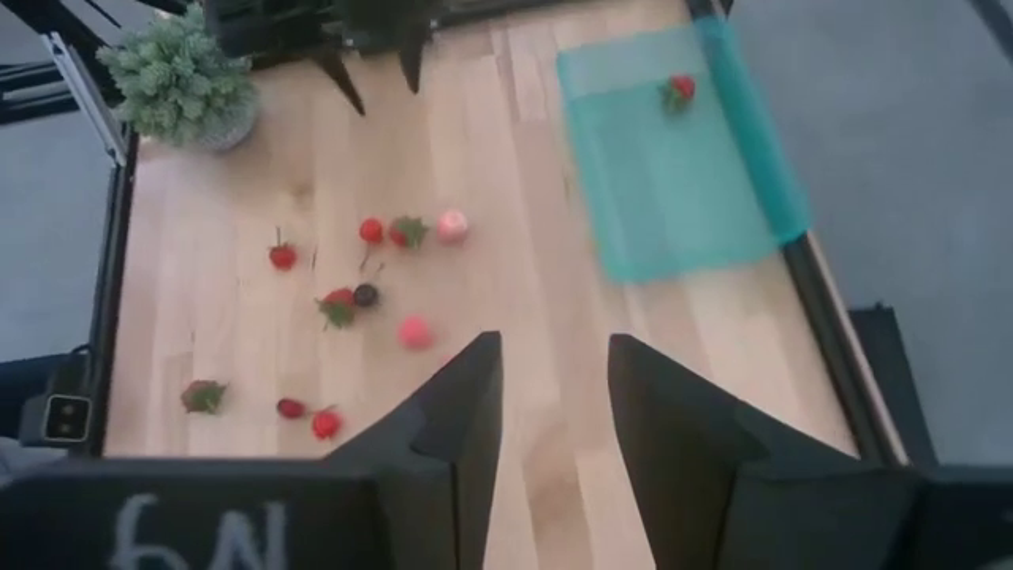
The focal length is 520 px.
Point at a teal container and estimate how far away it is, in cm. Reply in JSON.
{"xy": [694, 198], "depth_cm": 53.9}
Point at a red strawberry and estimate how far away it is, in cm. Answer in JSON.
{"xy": [371, 230], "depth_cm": 55.0}
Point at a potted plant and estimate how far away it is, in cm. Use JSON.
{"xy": [187, 89], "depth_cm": 52.4}
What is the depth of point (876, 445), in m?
0.433
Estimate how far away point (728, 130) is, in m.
0.561
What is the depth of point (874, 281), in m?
1.325
